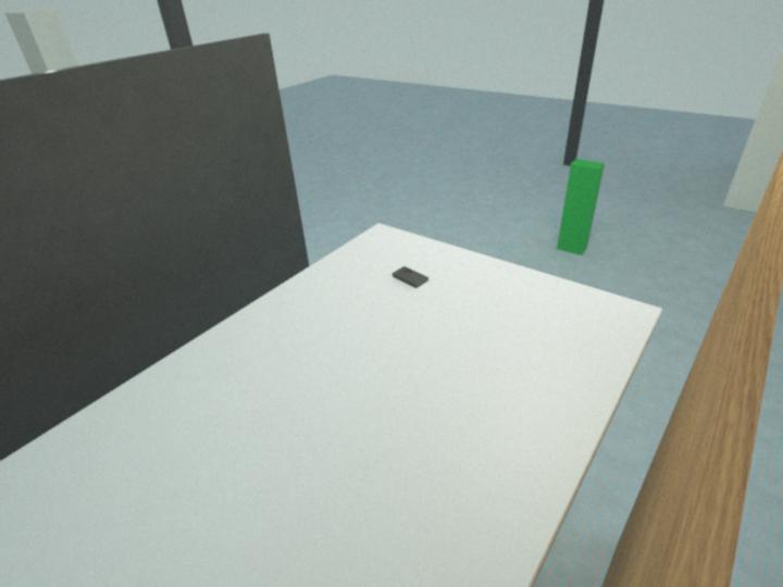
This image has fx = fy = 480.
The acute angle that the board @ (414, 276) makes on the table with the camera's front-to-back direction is 44°.
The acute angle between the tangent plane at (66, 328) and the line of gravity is 0°.
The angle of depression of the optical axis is 35°.
